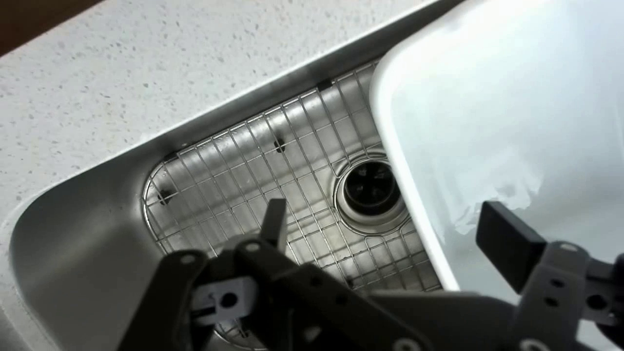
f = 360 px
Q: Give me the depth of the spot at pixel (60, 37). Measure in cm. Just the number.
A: 26.5
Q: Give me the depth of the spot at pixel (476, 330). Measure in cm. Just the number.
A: 8.5
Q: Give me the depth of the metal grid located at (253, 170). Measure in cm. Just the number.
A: 56.4
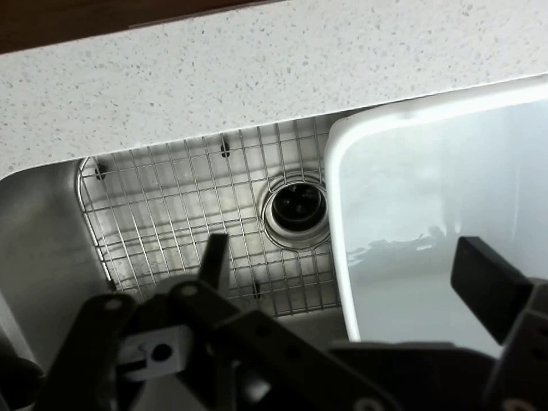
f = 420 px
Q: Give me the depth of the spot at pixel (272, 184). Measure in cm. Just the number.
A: 69.6
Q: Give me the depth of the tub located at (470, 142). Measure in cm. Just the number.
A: 59.7
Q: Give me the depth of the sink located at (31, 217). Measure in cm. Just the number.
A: 51.8
